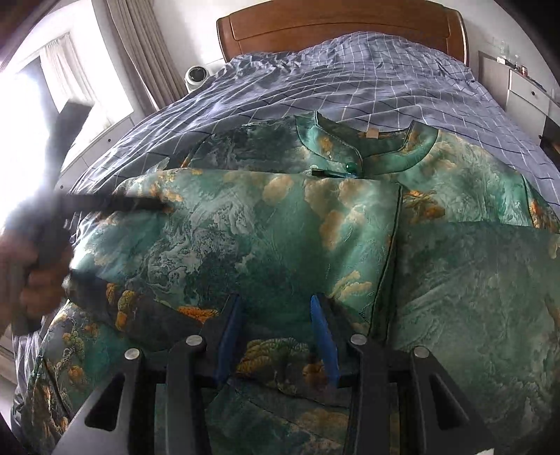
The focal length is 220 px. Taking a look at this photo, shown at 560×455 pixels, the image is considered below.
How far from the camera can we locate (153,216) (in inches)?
7.28

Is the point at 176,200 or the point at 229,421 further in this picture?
the point at 176,200

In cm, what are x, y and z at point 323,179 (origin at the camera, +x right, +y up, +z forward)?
(3.3, 4.4, 14.2)

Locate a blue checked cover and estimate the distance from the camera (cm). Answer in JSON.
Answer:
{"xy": [350, 77], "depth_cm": 56.7}

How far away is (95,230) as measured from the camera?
0.18 metres

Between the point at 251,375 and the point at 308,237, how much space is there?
85 mm

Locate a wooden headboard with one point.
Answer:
[343,25]

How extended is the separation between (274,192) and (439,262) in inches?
4.74

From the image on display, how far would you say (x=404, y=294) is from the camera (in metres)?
0.10

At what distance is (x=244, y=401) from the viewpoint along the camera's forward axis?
0.09 meters

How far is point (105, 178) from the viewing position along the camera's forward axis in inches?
13.76

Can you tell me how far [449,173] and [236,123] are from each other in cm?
33.3

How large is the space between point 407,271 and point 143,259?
0.19m

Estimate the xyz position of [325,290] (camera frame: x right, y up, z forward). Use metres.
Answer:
(0.027, -0.026, 0.115)

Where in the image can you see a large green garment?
(280, 228)

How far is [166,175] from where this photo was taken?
0.671 feet

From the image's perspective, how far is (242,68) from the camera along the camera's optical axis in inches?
38.78

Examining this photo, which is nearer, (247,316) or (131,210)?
(247,316)

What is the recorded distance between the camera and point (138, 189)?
0.691ft

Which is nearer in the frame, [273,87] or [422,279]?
[422,279]
